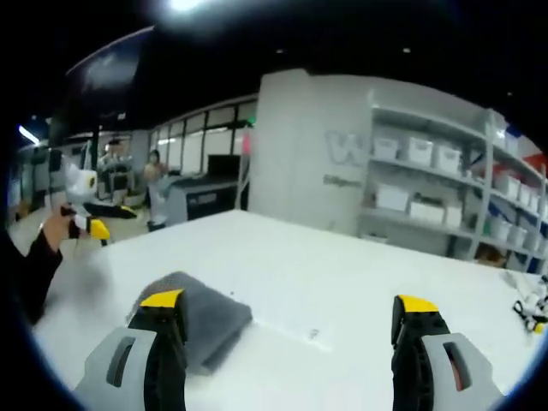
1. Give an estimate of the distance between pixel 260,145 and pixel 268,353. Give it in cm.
It comes to 271.7 centimetres.
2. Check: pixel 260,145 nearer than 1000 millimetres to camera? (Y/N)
N
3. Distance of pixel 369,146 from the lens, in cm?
That's 160.7 centimetres.
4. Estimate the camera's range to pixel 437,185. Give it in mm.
1790 millimetres.
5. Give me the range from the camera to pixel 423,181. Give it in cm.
Roughly 188.9 centimetres from the viewpoint.
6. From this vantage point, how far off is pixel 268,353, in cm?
23.4 centimetres.
